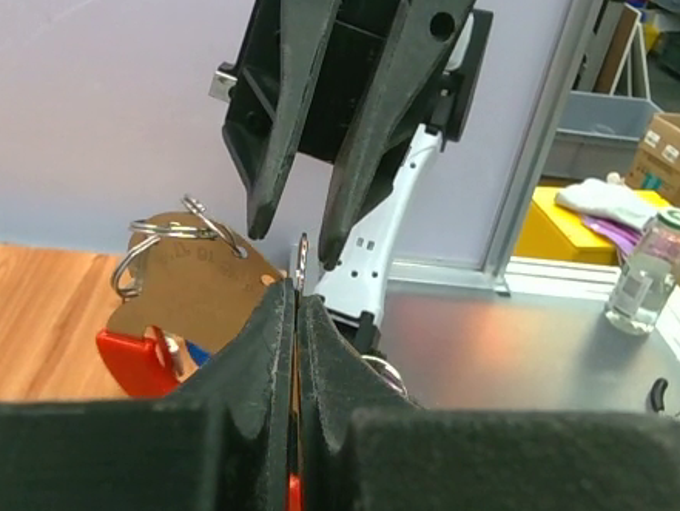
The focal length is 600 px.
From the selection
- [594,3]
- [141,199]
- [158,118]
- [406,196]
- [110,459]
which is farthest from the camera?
[141,199]

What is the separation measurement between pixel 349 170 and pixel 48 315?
25.23 inches

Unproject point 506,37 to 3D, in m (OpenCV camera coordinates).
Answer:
(0.200, -0.262, 0.727)

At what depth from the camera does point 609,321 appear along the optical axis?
2.816 ft

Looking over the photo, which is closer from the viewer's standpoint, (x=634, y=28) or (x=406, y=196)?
(x=406, y=196)

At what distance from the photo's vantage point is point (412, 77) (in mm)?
175

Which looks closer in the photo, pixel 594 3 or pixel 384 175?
pixel 384 175

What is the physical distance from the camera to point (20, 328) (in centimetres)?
67.2

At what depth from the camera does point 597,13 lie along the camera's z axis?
704mm

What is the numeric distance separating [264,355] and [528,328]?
0.774 m

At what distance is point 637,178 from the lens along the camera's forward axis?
1.659 meters

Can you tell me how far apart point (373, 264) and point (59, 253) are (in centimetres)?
47.8

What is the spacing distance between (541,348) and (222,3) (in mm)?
581

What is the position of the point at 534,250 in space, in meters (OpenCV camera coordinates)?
(0.424, -0.012, 1.353)

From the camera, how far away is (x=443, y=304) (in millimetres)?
837

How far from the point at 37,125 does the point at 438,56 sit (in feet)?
2.386

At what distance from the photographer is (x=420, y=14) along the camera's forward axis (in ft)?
0.587

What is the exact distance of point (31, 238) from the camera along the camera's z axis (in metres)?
0.853

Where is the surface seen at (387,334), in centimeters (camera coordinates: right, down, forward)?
(5.9, 9.8, 76.8)

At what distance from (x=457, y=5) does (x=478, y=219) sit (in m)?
0.708

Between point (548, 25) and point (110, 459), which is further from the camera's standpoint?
point (548, 25)

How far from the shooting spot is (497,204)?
858 millimetres

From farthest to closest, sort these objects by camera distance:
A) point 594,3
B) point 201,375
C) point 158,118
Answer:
point 158,118 > point 594,3 > point 201,375
